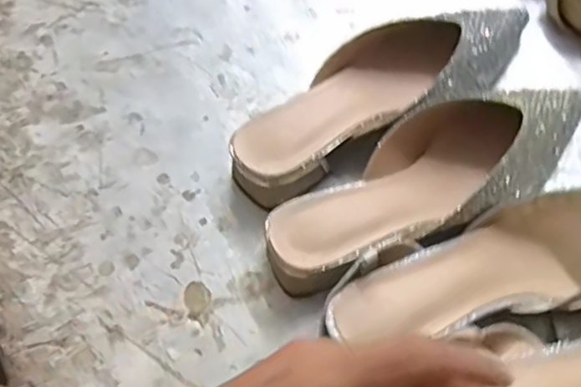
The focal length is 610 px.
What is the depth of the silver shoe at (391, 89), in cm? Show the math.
Edges: (232, 175), (524, 10)
Physical size parallel to the image plane ≈ 24.3 cm
Size in the image = √((524 − 232)² + (175 − 10)²) = 335 px
Distance from the camera = focal length × physical size ÷ size in the image = 610 × 24.3 ÷ 335 = 44.2 cm
